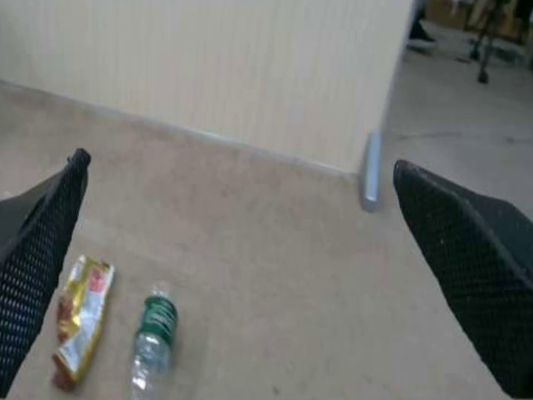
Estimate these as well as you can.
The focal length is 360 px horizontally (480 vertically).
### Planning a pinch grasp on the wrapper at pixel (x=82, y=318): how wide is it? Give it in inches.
2.8 inches

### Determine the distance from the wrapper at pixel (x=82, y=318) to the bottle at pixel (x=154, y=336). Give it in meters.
0.139 meters

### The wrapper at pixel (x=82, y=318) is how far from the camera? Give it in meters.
0.579 meters

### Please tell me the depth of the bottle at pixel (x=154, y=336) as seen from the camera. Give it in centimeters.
52.1 centimeters

